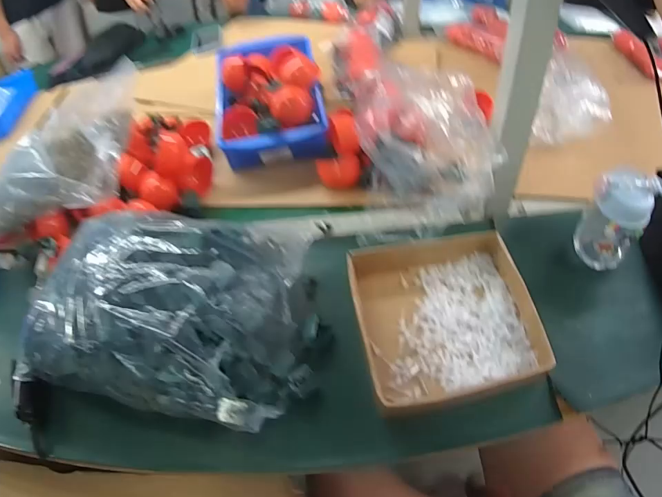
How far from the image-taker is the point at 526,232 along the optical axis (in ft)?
1.832

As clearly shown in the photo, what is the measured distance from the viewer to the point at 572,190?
2.258 ft

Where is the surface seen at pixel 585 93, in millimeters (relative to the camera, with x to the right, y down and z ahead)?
(436, -268, 607)

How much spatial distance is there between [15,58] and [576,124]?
1.975 metres

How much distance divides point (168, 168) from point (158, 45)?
2.490 ft

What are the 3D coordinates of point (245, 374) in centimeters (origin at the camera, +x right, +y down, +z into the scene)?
(-9.2, 13.0, 42.4)

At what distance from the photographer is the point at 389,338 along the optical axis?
46.2cm

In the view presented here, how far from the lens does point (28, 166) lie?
555 millimetres

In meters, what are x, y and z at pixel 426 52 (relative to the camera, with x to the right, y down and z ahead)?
(0.215, -0.460, 0.906)

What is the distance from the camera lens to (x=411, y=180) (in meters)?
0.574

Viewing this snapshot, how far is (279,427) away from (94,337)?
208 millimetres

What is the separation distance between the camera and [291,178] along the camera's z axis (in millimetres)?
664

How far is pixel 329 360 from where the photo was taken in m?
0.466

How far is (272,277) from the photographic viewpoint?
48.3 centimetres

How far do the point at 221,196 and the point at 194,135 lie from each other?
167 millimetres

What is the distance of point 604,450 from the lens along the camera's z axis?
47.0 centimetres
